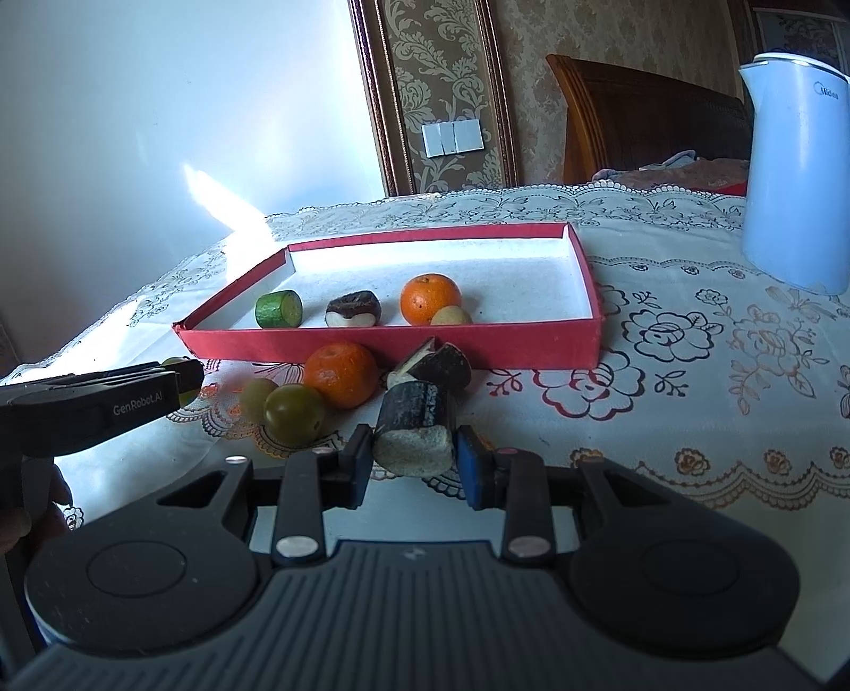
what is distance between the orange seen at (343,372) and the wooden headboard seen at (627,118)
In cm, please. 141.3 centimetres
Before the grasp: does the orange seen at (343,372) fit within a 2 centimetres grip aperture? Nope
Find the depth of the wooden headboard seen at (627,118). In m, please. 1.087 metres
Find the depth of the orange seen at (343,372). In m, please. 0.215 metres
